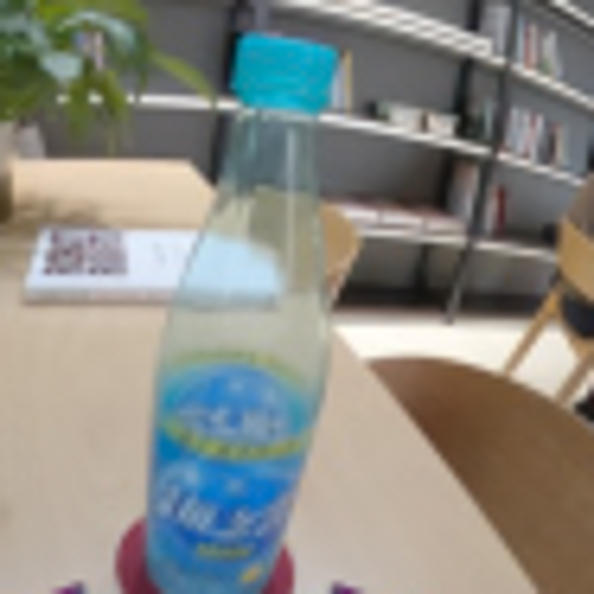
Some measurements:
Is point (495, 245) less than 130 inches out from the lens?
(A) Yes (B) No

(A)

Find which of point (367, 424) and point (309, 552) lies farther from the camera.
(A) point (309, 552) (B) point (367, 424)

(B)

Does the camera see point (9, 514) at a greater distance than point (488, 303)?
(A) Yes (B) No

(B)

Tell me the distance between point (367, 424) and point (495, 245).
(A) 88.4 inches (B) 50.8 inches (C) 153.9 inches (D) 267.7 inches

(A)

